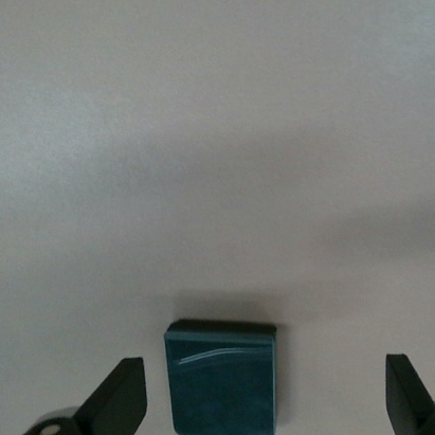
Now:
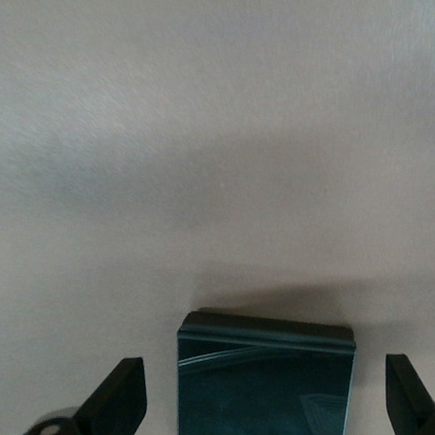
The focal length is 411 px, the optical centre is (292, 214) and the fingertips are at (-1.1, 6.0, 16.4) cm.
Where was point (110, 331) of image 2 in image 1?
[105, 334]
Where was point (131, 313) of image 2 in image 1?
[123, 318]
